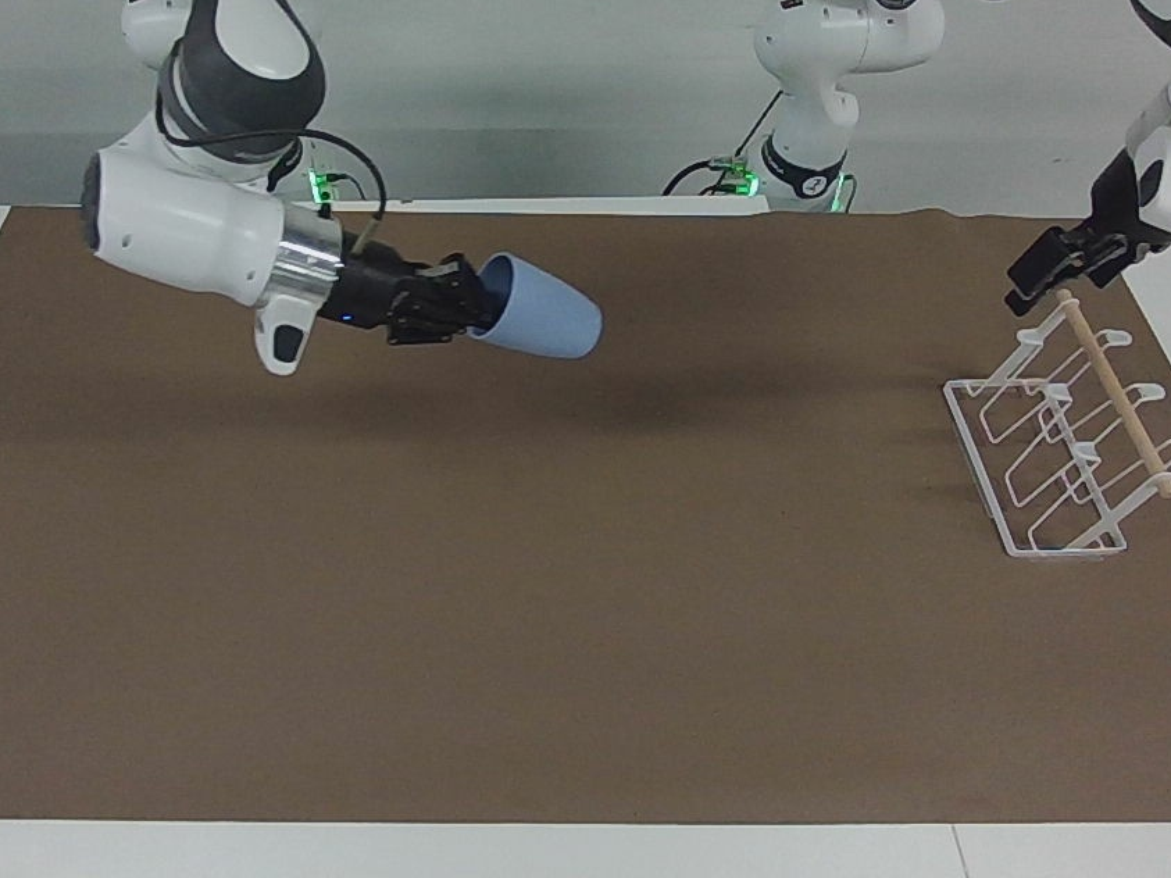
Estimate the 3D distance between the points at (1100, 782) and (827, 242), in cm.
71.2
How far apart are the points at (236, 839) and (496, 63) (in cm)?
146.0
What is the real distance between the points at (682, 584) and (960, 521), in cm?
33.1
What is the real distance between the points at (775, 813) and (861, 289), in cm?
68.4
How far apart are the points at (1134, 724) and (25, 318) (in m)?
1.34
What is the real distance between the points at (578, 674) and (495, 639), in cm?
9.1
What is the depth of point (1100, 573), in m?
0.93
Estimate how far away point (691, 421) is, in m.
1.04
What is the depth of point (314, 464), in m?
0.99
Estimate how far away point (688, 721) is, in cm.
83.8
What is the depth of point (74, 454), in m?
1.00
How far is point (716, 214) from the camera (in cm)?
124.7
